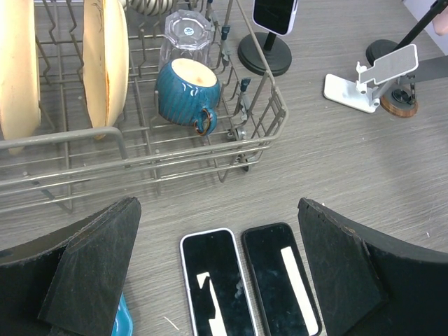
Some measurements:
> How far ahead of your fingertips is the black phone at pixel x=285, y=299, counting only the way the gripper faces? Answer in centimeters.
That'd be 1.5 cm.
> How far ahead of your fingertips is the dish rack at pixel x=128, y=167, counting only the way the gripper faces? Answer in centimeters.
That'd be 8.8 cm.
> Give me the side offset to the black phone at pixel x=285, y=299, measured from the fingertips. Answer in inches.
I'd say 3.2 in to the right.
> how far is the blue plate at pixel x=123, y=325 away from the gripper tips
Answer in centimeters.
Roughly 24.6 cm.
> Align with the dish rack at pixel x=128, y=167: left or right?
The dish rack at pixel x=128, y=167? left.
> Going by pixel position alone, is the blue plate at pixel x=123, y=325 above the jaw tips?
No.
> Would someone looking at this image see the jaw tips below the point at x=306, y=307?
No.
